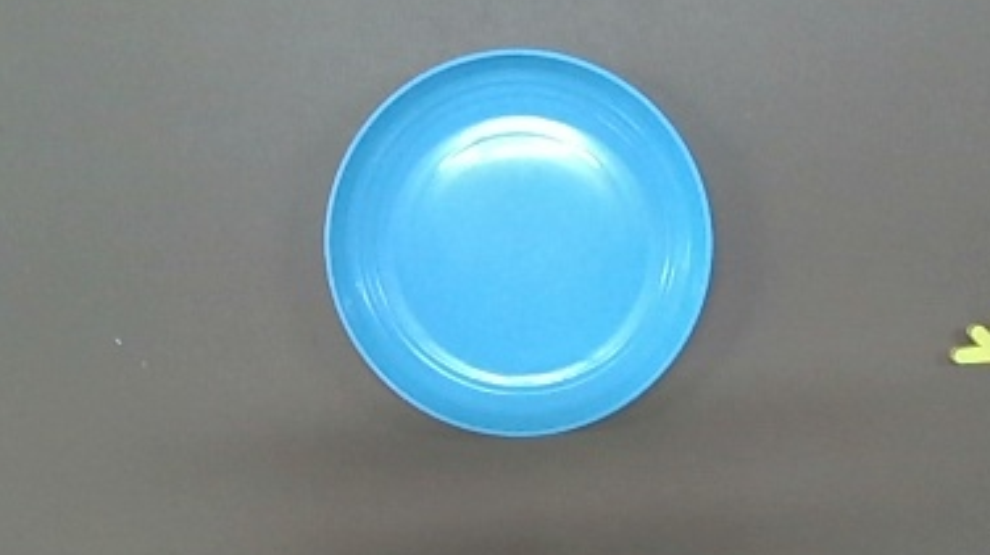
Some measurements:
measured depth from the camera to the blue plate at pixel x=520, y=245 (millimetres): 537
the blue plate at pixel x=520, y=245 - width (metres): 0.195
